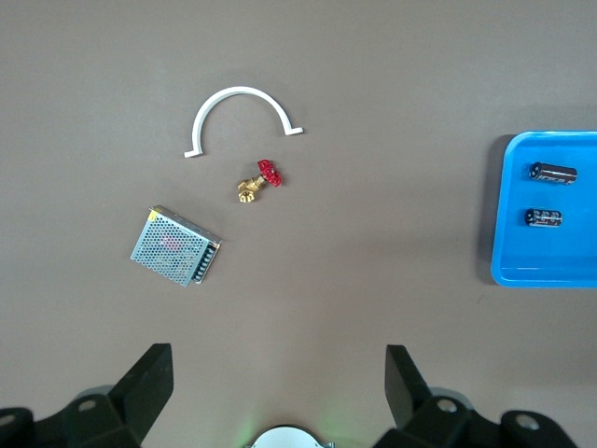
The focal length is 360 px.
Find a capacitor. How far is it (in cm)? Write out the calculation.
Position in the image: (542, 172)
Opposite edges: (530, 169), (575, 177)
Apparent span = sqrt((575 - 530)^2 + (177 - 169)^2) = 46 px
Physical span: about 7.1 cm
Distance from the camera = focal length * physical span / apparent span = 360 * 7.1 / 46 = 55.6 cm
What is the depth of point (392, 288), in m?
0.668
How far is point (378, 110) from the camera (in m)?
0.602
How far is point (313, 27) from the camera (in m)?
0.578
